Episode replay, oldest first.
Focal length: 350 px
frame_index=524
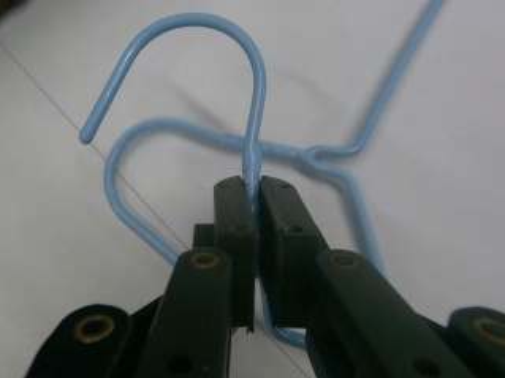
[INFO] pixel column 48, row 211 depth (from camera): 13.4 centimetres.
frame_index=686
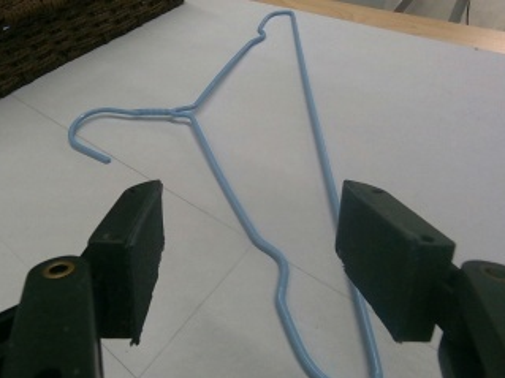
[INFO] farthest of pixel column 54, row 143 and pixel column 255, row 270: Pixel column 54, row 143.
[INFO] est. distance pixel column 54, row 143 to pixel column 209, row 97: 13.4 centimetres.
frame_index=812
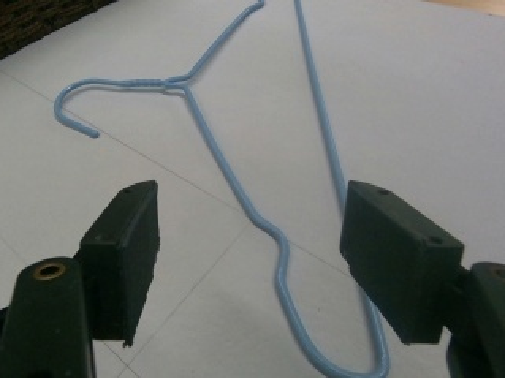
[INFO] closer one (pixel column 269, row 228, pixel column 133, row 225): Pixel column 133, row 225.
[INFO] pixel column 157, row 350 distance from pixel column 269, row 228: 7.9 centimetres.
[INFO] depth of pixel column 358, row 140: 22.7 centimetres.
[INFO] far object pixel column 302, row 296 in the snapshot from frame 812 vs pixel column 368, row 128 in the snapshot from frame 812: Pixel column 368, row 128 in the snapshot from frame 812.
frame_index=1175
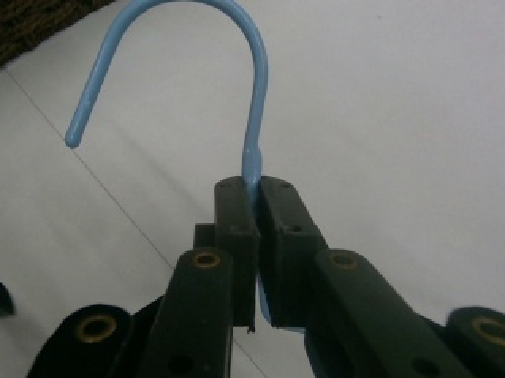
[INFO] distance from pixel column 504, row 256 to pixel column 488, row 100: 9.9 centimetres.
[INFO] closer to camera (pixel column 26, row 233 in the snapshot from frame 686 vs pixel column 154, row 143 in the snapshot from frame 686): Pixel column 26, row 233 in the snapshot from frame 686.
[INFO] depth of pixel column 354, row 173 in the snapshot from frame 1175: 19.9 centimetres.
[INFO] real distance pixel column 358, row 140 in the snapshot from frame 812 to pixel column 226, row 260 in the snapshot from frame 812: 11.8 centimetres.
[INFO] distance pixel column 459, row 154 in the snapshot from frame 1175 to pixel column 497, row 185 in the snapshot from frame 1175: 2.5 centimetres.
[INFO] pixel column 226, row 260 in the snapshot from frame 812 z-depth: 17.4 centimetres.
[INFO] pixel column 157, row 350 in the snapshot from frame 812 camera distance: 14.6 centimetres.
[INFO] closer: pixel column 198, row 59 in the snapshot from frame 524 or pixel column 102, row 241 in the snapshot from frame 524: Pixel column 102, row 241 in the snapshot from frame 524.
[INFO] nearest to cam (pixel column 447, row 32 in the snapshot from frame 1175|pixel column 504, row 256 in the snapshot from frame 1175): Pixel column 504, row 256 in the snapshot from frame 1175.
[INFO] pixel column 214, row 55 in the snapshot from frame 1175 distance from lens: 22.2 centimetres.
